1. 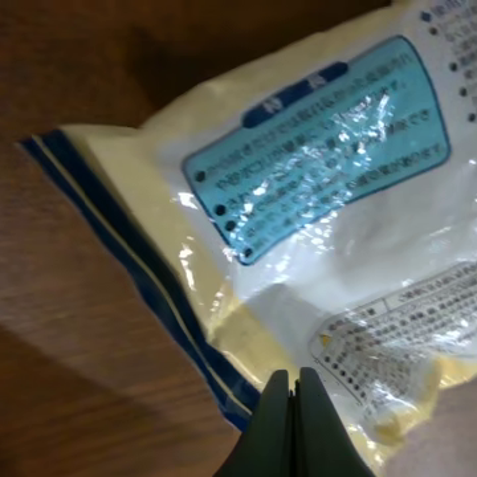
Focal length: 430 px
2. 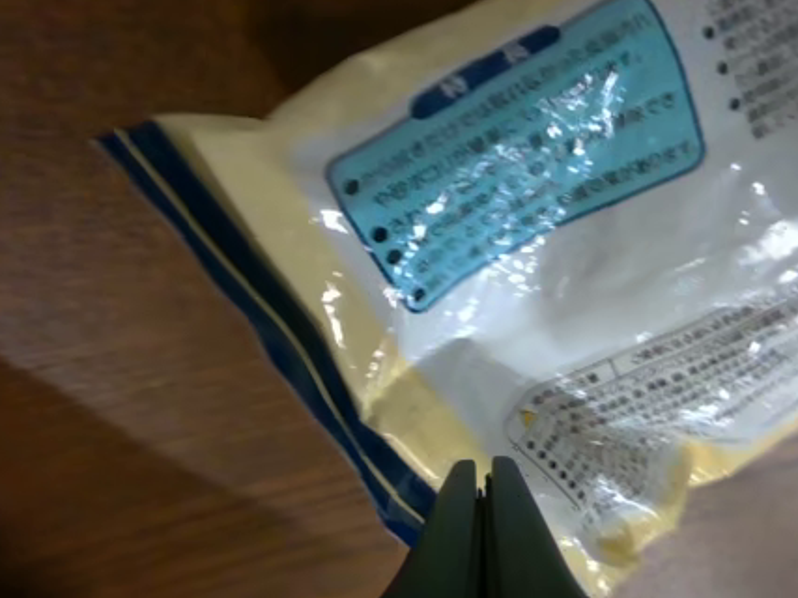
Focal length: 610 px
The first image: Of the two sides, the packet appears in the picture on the right.
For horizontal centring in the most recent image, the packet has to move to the left.
